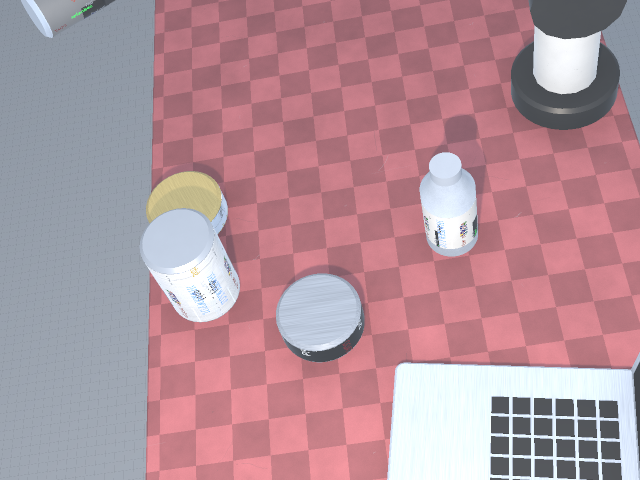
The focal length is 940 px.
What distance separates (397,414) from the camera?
86.8 cm

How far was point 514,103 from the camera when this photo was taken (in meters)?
1.040

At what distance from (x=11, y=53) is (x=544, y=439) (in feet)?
5.606

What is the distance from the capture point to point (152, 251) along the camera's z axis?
89.2 centimetres

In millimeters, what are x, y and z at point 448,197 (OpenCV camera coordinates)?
(121, -40, 881)

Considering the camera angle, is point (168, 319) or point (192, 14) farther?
point (192, 14)

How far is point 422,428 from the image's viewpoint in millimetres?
857

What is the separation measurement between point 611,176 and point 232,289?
1.347 feet

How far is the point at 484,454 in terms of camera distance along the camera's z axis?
835 mm

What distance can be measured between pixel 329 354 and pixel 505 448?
18.7cm

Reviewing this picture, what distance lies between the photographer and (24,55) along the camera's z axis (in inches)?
84.10

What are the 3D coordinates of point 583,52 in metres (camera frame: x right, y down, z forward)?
(0.267, -0.190, 0.947)

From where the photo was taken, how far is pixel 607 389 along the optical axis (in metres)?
0.846

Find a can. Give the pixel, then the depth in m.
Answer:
(320, 317), 0.909 m

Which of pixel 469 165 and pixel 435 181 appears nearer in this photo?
pixel 435 181

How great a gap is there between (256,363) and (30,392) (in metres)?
0.882

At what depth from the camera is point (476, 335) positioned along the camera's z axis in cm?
90.9
